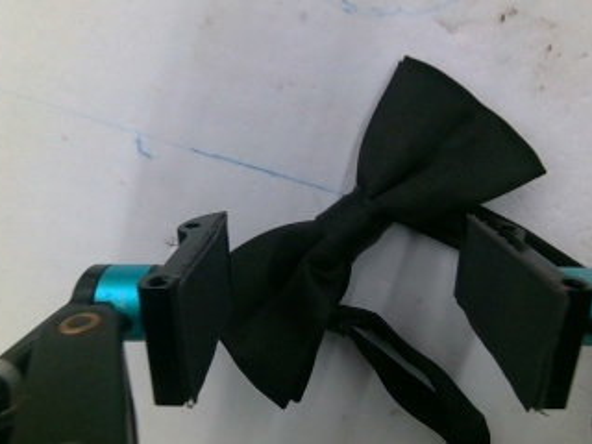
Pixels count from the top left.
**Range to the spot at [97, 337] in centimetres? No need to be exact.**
6 centimeters

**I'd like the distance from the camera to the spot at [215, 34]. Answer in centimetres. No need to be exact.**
12 centimeters

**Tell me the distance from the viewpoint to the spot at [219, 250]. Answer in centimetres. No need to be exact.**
9 centimeters

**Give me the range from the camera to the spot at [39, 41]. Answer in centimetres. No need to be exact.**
14 centimeters

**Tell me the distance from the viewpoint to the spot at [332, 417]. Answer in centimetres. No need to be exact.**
13 centimeters

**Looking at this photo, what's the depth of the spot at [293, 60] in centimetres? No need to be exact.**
12 centimeters

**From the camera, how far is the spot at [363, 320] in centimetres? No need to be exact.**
12 centimeters

